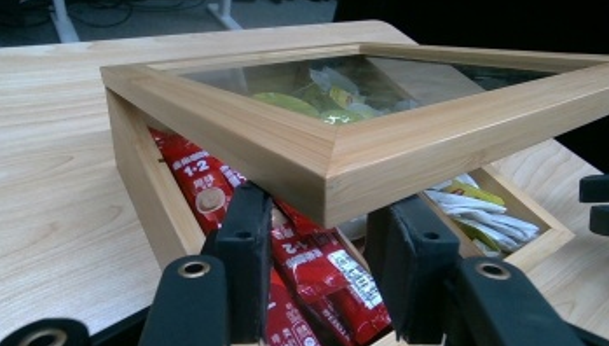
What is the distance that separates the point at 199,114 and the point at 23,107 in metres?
0.279

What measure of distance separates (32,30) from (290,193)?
1.912 meters

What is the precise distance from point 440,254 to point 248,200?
43 mm

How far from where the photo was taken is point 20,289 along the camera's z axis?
208 mm

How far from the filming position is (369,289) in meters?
0.182

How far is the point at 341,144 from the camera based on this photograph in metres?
0.088

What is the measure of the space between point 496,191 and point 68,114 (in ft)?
1.145

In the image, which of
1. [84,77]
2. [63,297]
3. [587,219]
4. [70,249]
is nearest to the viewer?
[63,297]

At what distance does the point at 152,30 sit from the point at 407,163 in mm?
1889

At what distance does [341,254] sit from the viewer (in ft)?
0.638

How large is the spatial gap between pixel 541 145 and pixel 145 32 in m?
1.682

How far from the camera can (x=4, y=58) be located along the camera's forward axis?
34.8 cm

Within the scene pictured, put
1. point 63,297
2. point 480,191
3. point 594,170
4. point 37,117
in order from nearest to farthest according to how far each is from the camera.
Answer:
point 63,297 → point 480,191 → point 37,117 → point 594,170

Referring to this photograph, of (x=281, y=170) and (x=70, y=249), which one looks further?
(x=70, y=249)

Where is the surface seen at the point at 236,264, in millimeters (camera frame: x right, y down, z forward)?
(-13, 18, 73)

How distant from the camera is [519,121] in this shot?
0.381ft

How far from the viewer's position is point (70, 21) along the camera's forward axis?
4.827ft

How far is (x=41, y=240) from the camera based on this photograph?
233 mm

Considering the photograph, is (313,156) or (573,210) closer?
(313,156)

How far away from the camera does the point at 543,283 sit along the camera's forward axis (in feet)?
1.042

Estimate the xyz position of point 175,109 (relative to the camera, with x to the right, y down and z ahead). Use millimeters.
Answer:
(-53, -26, 155)

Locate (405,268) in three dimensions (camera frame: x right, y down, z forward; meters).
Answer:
(0.020, 0.019, 0.078)
